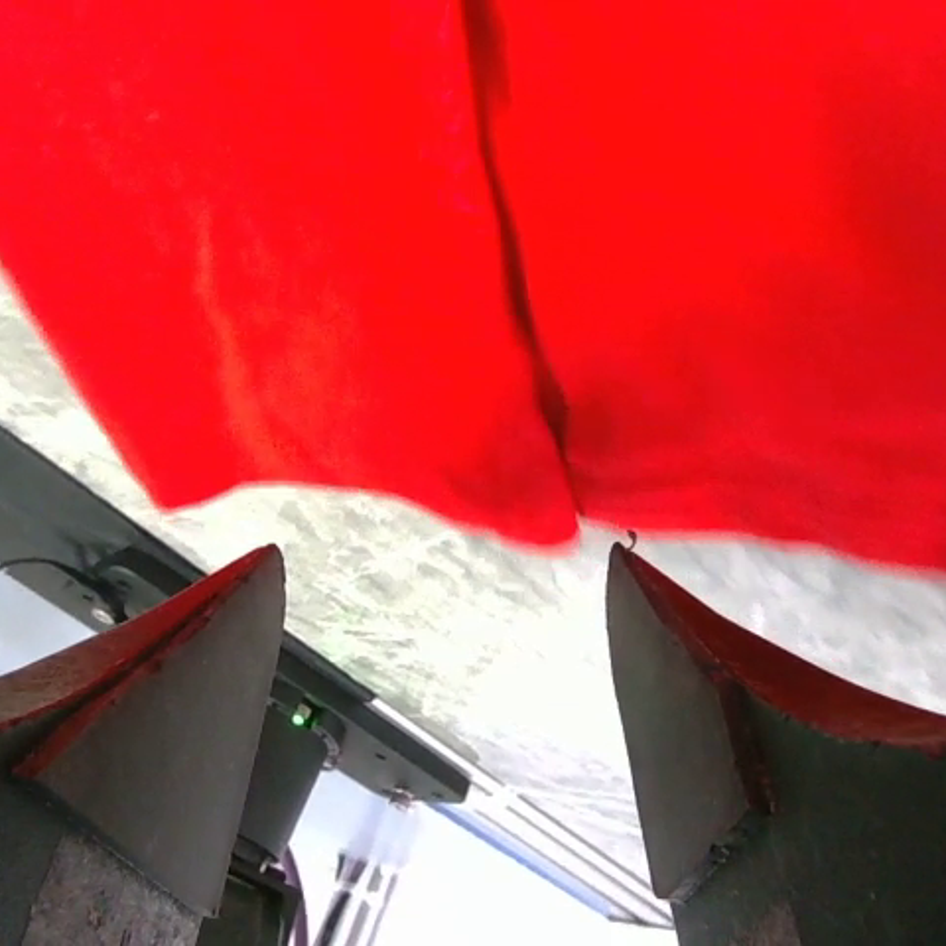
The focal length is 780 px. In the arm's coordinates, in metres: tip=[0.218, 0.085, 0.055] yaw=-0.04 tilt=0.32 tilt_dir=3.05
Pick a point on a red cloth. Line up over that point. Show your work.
Red cloth: pixel (793, 221)
Going straight down, the gripper lands at: (494, 439)
Offset right in the image ≈ 0.046 m
Offset up in the image ≈ 0.062 m
Image right, in the arm's axes = (cos(yaw), sin(yaw)) = (cos(-0.04), sin(-0.04)) = (0.999, -0.040)
Image up, in the arm's axes = (-sin(yaw), cos(yaw)) = (0.040, 0.999)
Move = offset right × image right + offset up × image up = 0.046 × (0.999, -0.040) + 0.062 × (0.040, 0.999) = (0.048, 0.060) m
New position = tip + move = (0.218, 0.085) + (0.048, 0.060) = (0.266, 0.145) m
Length of the move = √(0.048² + 0.060²) = 0.077 m
Already lined up (within 0.02 m)? 0.077 ≥ 0.02, so no
